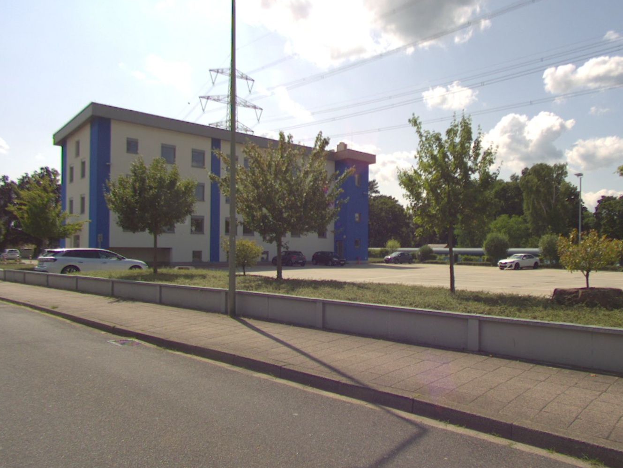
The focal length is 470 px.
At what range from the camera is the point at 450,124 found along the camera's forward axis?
10.0m

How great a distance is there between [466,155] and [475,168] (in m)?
0.55

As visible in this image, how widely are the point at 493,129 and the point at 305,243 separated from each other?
43007mm

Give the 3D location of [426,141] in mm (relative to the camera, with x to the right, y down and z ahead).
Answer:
(2612, -2009, 10422)

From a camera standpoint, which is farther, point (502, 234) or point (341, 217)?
point (502, 234)

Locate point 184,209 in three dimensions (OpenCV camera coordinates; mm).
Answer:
(-4646, -889, 17606)

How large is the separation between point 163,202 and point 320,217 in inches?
235

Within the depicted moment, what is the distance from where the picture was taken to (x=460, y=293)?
21.4 ft

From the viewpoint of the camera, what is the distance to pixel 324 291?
8.41m

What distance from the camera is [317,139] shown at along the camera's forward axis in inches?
533

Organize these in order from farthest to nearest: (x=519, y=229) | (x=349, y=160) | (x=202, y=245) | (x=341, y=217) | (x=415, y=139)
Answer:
1. (x=519, y=229)
2. (x=202, y=245)
3. (x=349, y=160)
4. (x=341, y=217)
5. (x=415, y=139)

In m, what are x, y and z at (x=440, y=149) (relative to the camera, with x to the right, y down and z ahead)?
(2.68, -1.70, 9.57)

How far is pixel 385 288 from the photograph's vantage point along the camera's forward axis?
7.46 meters

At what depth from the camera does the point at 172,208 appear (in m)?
17.2

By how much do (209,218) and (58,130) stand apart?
52.7ft

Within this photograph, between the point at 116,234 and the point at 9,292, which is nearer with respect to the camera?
the point at 9,292

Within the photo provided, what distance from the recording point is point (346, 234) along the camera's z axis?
53.8 metres

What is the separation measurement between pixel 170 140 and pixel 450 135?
3691cm

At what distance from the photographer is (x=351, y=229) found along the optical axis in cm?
5426

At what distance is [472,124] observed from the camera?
32.9 ft

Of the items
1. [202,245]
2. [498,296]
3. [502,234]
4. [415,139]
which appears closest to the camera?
[498,296]

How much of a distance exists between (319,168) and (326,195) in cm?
95

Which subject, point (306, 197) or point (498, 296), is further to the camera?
point (306, 197)
